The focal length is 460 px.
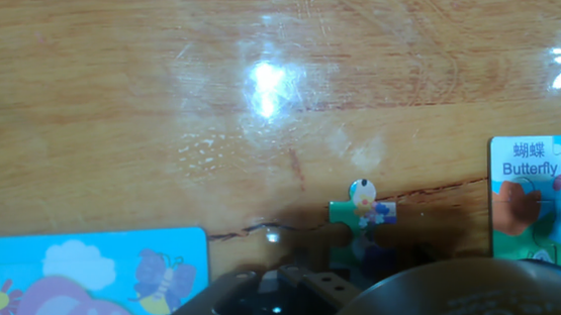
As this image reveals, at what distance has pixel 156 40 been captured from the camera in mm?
211

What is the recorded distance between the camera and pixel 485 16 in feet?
0.70

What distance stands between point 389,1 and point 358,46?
0.084ft

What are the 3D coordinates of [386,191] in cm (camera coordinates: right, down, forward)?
(4.9, 1.6, 21.3)

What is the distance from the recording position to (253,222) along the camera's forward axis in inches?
8.38

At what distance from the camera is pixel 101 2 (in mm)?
211

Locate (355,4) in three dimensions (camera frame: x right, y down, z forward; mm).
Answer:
(35, -71, 212)

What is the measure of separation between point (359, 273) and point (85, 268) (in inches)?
4.91

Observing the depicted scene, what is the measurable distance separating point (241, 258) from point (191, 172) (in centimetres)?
4.6

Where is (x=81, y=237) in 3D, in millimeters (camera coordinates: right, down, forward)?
(-90, 36, 209)

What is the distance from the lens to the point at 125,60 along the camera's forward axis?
21.1 cm

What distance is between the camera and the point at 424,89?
0.697 ft

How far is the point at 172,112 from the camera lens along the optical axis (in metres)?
0.21

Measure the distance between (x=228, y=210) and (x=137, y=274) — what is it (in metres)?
0.05

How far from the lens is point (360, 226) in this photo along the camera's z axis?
0.21m

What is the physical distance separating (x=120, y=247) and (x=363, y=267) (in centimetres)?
11.1

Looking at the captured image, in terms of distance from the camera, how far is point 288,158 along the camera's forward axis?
0.21 m

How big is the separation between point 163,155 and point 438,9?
14.5 cm
